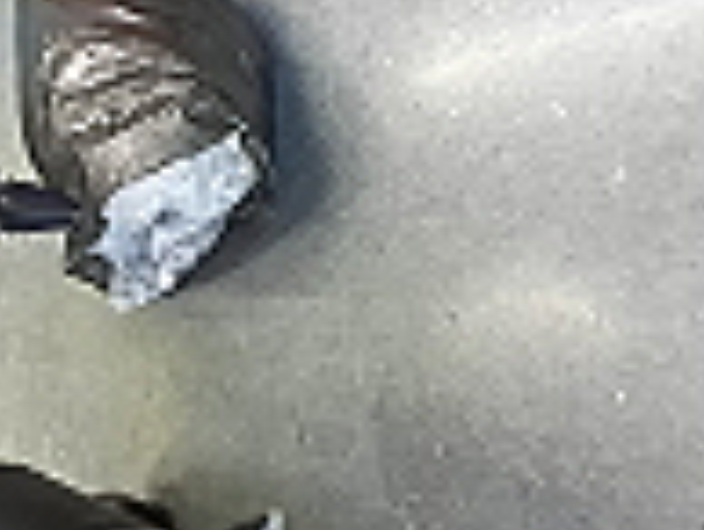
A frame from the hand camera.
Input: Are the camera and the spot near x=156, y=54 separated by more than 30 cm?
Output: yes
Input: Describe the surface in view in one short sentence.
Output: It is a grey, speckled surface that looks like a floor.
Input: As seen in the photo, which lies farther from the camera: the point at x=206, y=265 or the point at x=337, y=68?
Output: the point at x=206, y=265
Input: which is deeper the point at x=497, y=3 or the point at x=308, y=359
Output: the point at x=308, y=359
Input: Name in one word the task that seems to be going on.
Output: Grasping
Input: Camera distance of the point at x=359, y=199?
Output: 62.2 cm
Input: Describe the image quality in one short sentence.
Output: The image is blurry and low in resolution.
